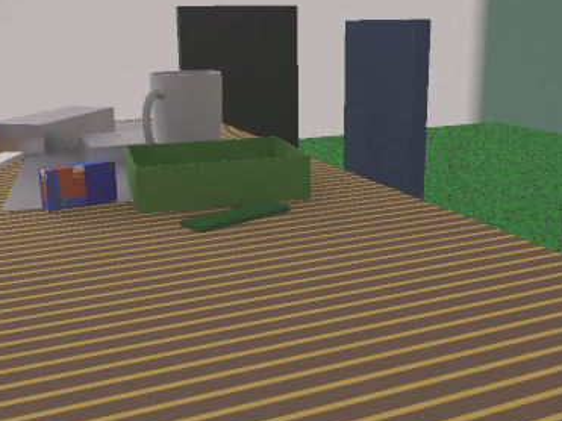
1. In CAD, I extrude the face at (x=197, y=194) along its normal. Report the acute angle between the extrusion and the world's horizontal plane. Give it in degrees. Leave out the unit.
0
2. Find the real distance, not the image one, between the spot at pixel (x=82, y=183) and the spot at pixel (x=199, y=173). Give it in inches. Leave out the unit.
4.6
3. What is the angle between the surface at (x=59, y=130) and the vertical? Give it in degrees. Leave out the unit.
0
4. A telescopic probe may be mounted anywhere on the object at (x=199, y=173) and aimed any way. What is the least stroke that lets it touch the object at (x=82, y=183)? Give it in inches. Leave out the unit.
0.6
